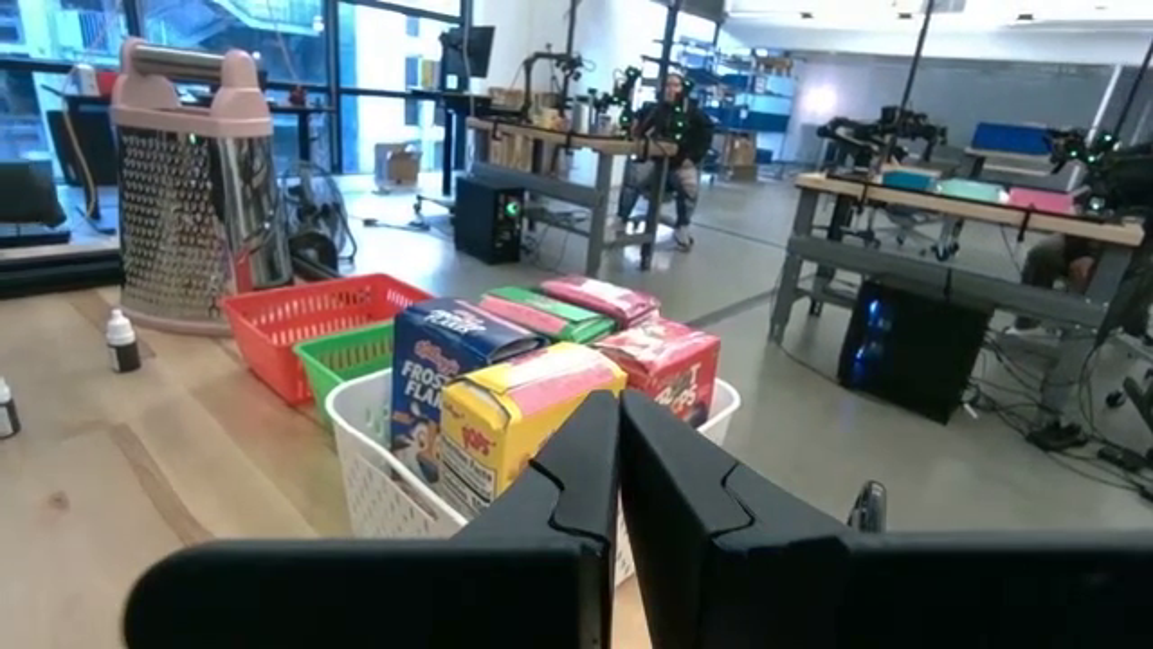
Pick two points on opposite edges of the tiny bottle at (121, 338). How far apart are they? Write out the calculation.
Real size ≈ 5.0 cm
Edge pixels: (116, 308), (127, 372)
Size in pixels = √((127 - 116)² + (372 - 308)²) = 65 px
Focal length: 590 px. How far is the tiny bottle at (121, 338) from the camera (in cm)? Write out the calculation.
Depth = focal length × real size / size in pixels = 590 × 5.0 / 65 = 45.4 cm
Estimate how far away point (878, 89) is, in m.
3.67
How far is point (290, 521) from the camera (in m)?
0.32
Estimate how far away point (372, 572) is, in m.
0.03
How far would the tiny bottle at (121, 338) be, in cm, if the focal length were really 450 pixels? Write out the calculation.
Depth = focal length × real size / size in pixels = 450 × 5.0 / 65 = 34.6 cm
